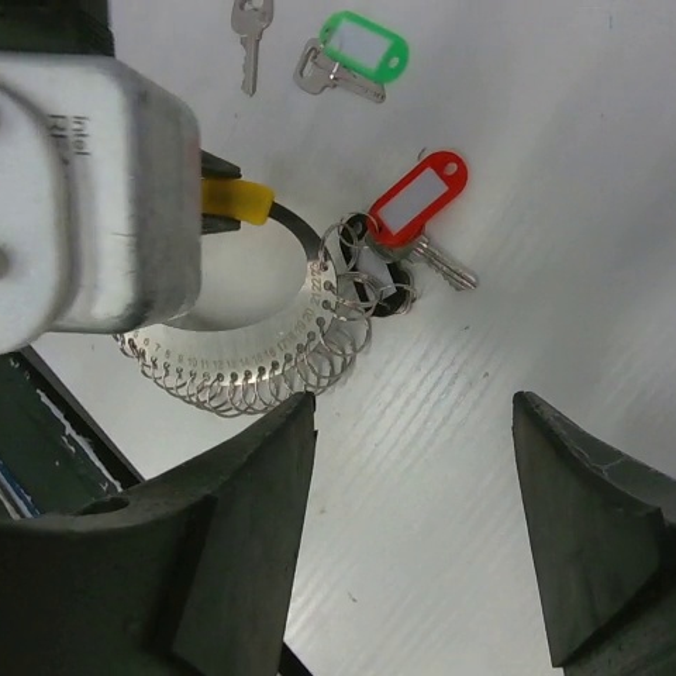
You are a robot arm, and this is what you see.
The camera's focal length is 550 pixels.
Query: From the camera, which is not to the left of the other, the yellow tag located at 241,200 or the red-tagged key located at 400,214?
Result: The red-tagged key
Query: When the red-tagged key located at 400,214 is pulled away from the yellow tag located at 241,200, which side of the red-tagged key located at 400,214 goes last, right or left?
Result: Left
